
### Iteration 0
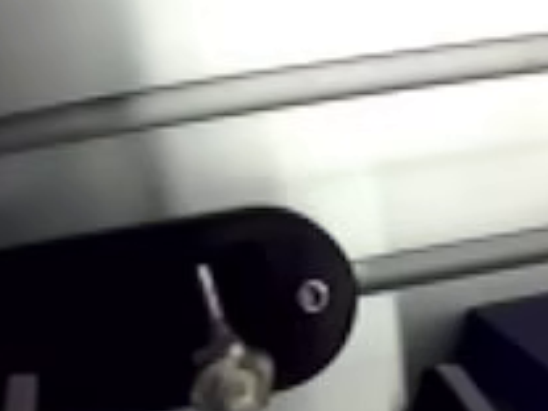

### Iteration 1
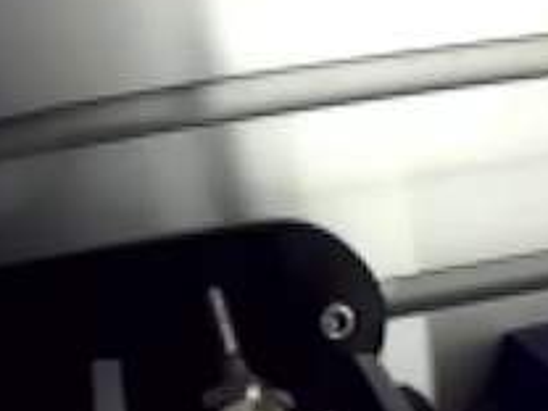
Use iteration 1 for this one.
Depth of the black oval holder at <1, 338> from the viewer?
around 206 millimetres

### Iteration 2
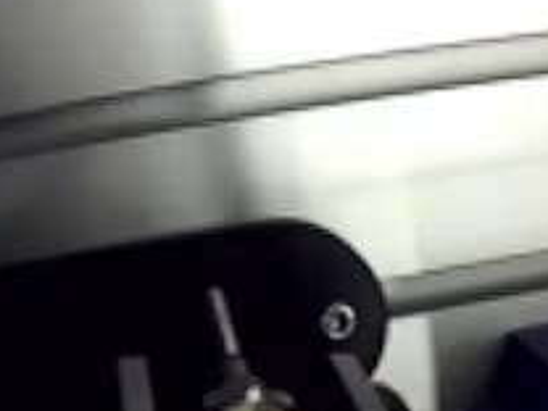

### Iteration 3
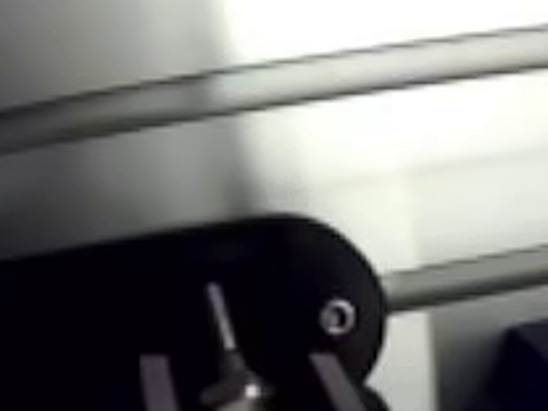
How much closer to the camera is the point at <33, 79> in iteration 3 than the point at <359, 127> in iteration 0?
43 millimetres
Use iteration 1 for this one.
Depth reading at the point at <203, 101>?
around 221 millimetres
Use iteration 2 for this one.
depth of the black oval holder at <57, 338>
around 206 millimetres
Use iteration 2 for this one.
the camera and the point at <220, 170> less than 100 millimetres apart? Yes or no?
no
